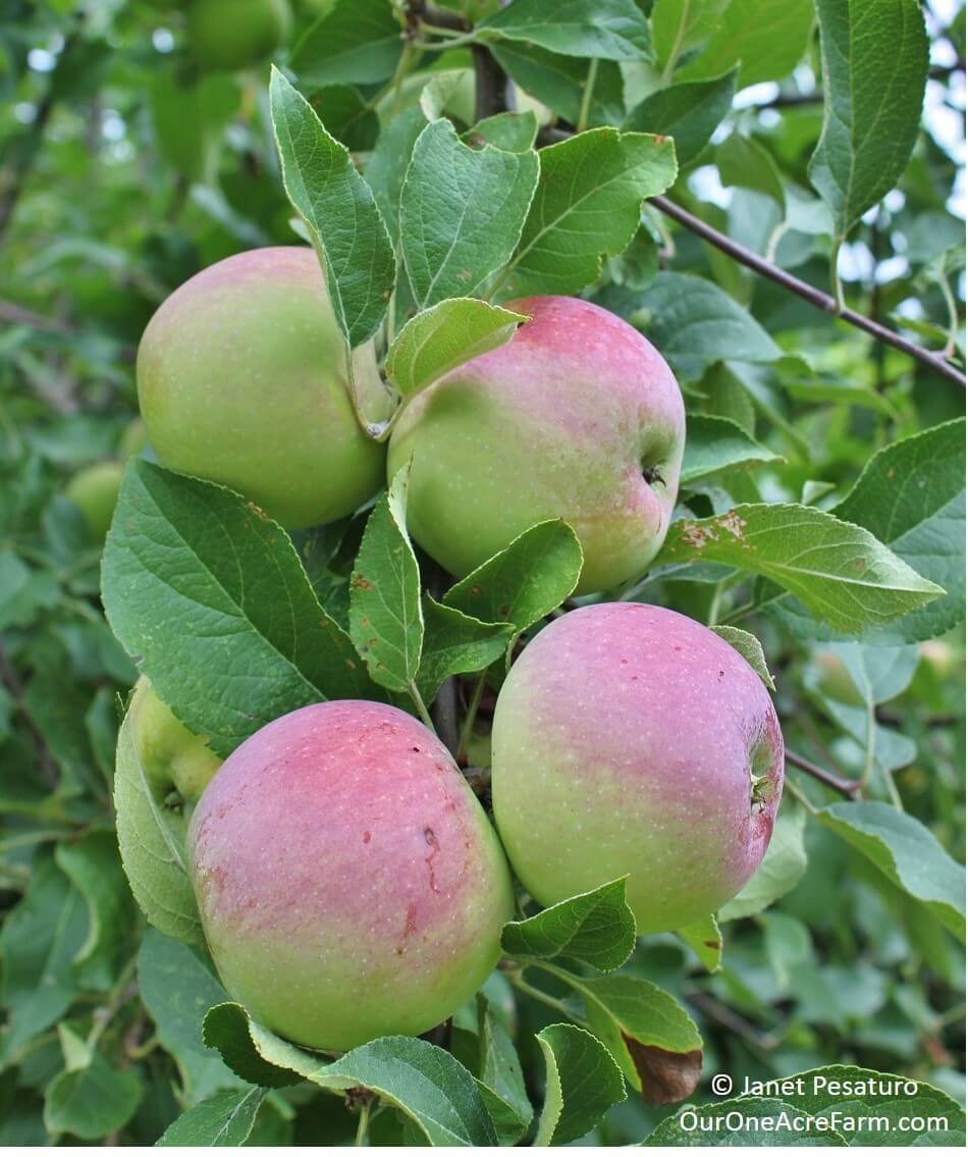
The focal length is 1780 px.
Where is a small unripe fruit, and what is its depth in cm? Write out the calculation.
Pixel: (348, 877)
Edges: (300, 711), (390, 1034)
Apparent span = √((390 - 300)² + (1034 - 711)²) = 335 px
Real span ≈ 6.7 cm
Distance = focal length · real span / apparent span = 1780 · 6.7 / 335 = 35.6 cm
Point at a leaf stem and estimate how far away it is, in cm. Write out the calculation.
Pixel: (470, 720)
Edges: (459, 766), (485, 670)
Apparent span = √((485 - 459)² + (766 - 670)²) = 99 px
Real span ≈ 2.3 cm
Distance = focal length · real span / apparent span = 1780 · 2.3 / 99 = 41.4 cm
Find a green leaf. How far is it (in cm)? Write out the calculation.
Pixel: (220, 608)
Edges: (122, 482), (299, 704)
Apparent span = √((299 - 122)² + (704 - 482)²) = 284 px
Real span ≈ 6.4 cm
Distance = focal length · real span / apparent span = 1780 · 6.4 / 284 = 40.1 cm
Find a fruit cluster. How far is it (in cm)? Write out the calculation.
Pixel: (572, 711)
Edges: (311, 254), (485, 977)
Apparent span = √((485 - 311)² + (977 - 254)²) = 744 px
Real span ≈ 15.7 cm
Distance = focal length · real span / apparent span = 1780 · 15.7 / 744 = 37.6 cm
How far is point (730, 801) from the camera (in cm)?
36.5
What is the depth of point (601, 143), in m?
0.409
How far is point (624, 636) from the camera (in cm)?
38.0
